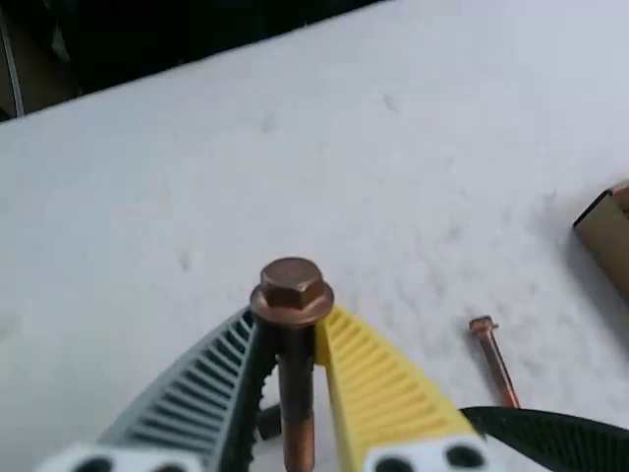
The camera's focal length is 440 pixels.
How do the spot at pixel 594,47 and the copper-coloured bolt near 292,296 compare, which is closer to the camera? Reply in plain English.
For the spot at pixel 594,47 versus the copper-coloured bolt near 292,296, closer to the camera is the copper-coloured bolt near 292,296.
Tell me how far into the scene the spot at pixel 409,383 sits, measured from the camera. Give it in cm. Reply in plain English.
The spot at pixel 409,383 appears at a camera distance of 9 centimeters.
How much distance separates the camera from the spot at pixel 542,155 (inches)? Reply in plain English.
The spot at pixel 542,155 is at a depth of 14 inches.
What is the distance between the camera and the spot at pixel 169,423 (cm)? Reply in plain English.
In this image, the depth of the spot at pixel 169,423 is roughly 8 centimeters.
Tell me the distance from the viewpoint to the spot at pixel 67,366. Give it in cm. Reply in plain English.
In camera coordinates, the spot at pixel 67,366 has a depth of 32 centimeters.
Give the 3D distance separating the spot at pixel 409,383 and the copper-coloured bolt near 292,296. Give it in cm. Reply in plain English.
Straight-line distance, the spot at pixel 409,383 to the copper-coloured bolt near 292,296: 4 centimeters.
